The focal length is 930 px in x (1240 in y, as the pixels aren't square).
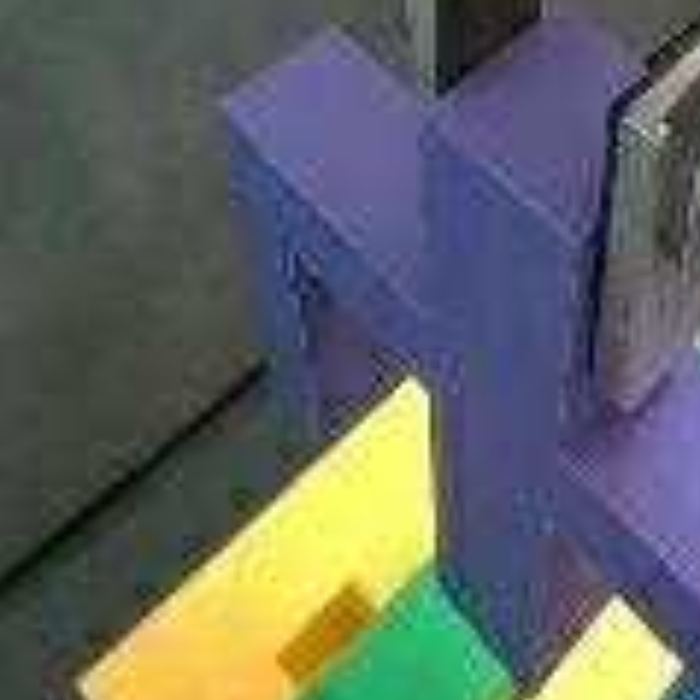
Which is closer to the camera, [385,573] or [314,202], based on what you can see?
[314,202]

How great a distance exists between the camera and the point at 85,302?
382 mm

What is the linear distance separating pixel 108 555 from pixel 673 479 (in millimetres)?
282

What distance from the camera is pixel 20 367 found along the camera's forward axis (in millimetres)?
371

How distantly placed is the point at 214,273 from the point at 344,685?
0.186m

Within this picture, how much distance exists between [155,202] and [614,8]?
28.2 cm

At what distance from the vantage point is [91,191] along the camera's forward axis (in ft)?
1.261

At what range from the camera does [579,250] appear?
0.123 metres

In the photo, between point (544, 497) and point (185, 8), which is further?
point (185, 8)

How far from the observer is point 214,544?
1.246 feet

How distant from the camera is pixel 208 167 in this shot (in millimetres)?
407

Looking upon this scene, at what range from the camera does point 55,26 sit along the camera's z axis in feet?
1.248

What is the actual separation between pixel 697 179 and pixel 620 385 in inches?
1.32

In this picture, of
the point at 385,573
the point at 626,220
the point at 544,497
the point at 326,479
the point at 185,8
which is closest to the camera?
the point at 626,220

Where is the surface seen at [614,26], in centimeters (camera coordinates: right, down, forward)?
(15.2, -14.0, 52.3)

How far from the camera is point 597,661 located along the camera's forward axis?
287mm

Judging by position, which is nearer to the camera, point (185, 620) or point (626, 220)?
point (626, 220)

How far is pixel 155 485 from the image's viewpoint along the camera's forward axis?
395mm

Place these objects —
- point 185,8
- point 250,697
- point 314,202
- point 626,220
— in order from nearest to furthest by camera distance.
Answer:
point 626,220, point 314,202, point 250,697, point 185,8

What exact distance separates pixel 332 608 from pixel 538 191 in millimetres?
198

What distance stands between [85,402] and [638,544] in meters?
0.284

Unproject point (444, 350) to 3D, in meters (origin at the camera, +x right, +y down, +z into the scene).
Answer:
(0.017, 0.000, 0.163)

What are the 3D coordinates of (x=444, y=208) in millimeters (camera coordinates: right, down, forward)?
(15, -16, 145)
